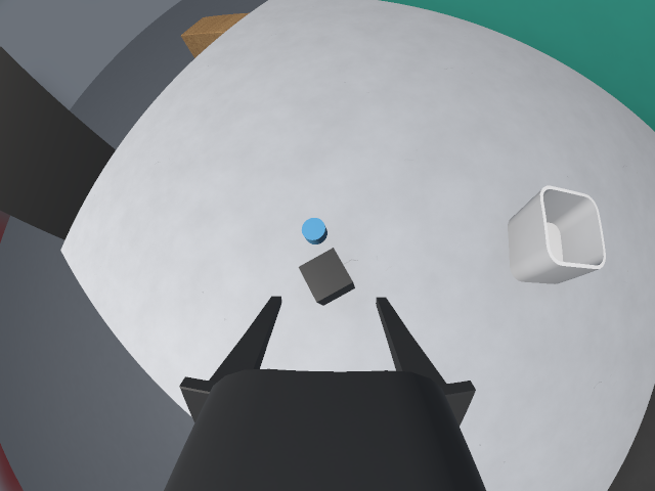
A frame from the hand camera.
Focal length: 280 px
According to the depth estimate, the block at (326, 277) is 11 inches from the camera.
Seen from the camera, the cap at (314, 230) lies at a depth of 12 inches.
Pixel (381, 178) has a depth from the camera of 13 inches.
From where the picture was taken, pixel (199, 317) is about 13 inches away.
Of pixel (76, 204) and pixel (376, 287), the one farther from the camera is pixel (76, 204).
